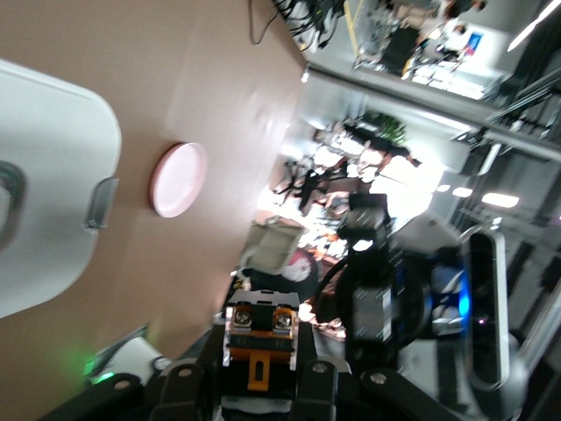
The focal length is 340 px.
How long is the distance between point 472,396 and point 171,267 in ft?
2.82

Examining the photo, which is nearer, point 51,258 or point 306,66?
point 51,258

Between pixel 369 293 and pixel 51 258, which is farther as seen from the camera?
pixel 51 258

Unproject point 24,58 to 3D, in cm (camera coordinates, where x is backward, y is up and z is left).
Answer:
(-39.9, 18.4, 30.6)

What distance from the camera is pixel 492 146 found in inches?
48.39

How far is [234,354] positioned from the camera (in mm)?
122

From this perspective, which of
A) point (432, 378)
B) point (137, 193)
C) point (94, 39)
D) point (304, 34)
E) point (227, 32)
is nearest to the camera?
point (432, 378)

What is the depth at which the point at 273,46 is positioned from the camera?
1.00m

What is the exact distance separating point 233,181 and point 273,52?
1.381 feet

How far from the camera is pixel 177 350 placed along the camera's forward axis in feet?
4.13

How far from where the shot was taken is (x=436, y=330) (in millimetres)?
229

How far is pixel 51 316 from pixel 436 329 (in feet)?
2.12

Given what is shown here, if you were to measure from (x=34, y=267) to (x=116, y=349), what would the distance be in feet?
1.94

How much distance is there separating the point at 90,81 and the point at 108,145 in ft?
0.64

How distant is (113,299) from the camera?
0.76 metres

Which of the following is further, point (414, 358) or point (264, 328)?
point (414, 358)

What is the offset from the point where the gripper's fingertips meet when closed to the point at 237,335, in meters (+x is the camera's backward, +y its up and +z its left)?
(0.042, 0.018, 0.006)

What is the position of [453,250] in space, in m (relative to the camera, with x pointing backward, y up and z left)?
(-0.238, -0.026, -0.120)

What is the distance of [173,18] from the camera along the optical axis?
592 mm

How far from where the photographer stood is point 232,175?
1110 mm

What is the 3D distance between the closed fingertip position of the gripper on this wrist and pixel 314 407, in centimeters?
7.8

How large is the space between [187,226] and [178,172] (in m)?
0.21

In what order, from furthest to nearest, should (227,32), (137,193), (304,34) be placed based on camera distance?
(304,34)
(227,32)
(137,193)

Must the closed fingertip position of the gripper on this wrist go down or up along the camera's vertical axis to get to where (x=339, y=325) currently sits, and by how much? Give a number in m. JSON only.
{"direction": "down", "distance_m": 0.022}

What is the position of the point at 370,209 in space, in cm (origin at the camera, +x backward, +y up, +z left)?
(-24.0, 0.3, -6.1)

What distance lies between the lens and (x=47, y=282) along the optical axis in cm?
36.5

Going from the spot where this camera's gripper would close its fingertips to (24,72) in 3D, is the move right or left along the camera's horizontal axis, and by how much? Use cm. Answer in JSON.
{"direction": "left", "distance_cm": 19.6}
